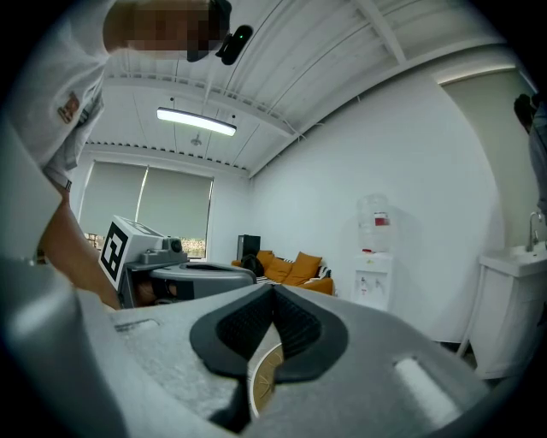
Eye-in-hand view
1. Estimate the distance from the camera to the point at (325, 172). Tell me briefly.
Its depth is about 1.64 m.
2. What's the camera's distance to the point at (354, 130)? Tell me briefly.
1.28 m, roughly.
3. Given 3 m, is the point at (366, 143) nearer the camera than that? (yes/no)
yes
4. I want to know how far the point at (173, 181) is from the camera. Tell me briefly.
Maybe 2.63 m.
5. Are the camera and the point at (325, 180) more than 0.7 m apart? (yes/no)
yes
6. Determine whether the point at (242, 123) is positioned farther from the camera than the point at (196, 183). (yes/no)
no
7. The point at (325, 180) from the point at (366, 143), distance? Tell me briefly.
About 0.69 m apart.
